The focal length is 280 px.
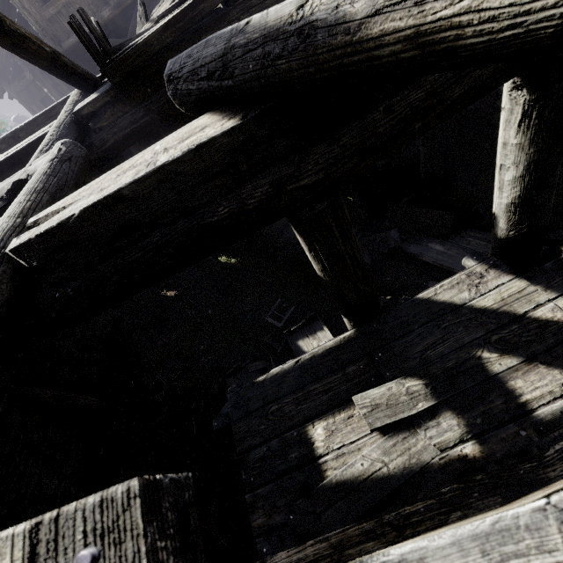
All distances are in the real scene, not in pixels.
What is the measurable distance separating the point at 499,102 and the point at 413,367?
30.2ft

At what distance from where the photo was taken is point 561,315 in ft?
10.1

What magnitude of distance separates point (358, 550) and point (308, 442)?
2.78 meters

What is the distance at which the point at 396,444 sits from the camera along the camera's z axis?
9.79ft

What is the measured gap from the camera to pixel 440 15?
1.00 m

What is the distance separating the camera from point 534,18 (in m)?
0.88

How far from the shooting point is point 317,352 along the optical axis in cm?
395

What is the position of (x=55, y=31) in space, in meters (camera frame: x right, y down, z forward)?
(-8.75, -9.70, 10.91)

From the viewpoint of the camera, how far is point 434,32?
1.04 m

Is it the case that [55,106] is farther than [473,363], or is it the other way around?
[55,106]

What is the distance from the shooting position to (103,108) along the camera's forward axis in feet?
15.8

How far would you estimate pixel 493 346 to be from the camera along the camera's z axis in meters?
3.15

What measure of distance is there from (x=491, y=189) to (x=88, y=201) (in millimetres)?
9138

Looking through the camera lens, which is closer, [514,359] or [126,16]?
[514,359]

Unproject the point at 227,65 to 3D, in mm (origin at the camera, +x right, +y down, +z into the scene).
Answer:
(-335, -1338, 1744)

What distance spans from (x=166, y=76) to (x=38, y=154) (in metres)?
2.84

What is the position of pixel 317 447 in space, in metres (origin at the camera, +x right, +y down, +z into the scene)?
(0.42, 1.95, 3.30)

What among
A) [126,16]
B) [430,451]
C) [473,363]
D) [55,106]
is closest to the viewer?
[430,451]

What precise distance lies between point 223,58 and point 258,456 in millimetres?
3966

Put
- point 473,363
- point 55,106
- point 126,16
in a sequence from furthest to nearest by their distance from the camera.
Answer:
point 126,16 > point 55,106 > point 473,363

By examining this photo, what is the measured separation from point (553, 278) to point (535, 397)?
4.80 ft

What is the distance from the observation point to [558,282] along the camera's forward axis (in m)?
3.28

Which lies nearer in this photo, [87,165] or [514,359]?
[514,359]
